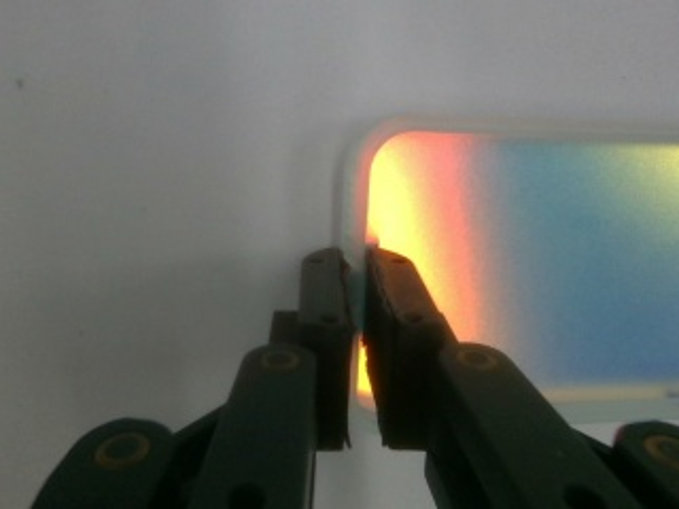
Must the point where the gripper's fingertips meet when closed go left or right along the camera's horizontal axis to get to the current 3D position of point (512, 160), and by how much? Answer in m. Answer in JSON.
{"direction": "right", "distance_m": 0.037}

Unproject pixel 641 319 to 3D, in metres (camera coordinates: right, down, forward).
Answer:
(0.067, 0.014, 0.106)

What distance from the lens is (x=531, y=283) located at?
0.10 metres

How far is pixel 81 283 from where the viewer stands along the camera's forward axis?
0.319 feet

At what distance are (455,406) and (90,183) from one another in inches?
3.21

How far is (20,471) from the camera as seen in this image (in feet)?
0.34

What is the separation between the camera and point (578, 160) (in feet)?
0.36

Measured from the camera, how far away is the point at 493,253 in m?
0.10

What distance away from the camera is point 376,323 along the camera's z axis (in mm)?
80

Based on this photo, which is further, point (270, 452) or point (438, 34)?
point (438, 34)

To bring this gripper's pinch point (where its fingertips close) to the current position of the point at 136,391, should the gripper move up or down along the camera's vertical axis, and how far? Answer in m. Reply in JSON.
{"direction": "down", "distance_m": 0.026}

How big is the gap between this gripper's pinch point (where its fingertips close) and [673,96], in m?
0.09

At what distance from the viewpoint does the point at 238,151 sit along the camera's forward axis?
0.319 ft

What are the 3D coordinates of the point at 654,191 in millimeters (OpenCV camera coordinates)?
(75, -15, 115)

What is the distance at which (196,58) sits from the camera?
9.1cm

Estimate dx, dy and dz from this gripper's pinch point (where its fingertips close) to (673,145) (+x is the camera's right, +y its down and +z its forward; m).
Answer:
(0.077, -0.032, 0.001)

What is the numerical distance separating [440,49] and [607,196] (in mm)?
52

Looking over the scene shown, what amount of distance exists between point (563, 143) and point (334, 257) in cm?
6.1

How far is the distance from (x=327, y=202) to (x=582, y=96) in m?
0.07

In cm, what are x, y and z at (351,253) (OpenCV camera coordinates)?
(0.2, 0.0, 9.8)

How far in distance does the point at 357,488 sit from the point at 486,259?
72 millimetres

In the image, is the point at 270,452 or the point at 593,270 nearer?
the point at 270,452

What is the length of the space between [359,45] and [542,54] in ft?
0.14

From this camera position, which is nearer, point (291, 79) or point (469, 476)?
point (469, 476)

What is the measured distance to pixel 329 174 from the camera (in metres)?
0.10
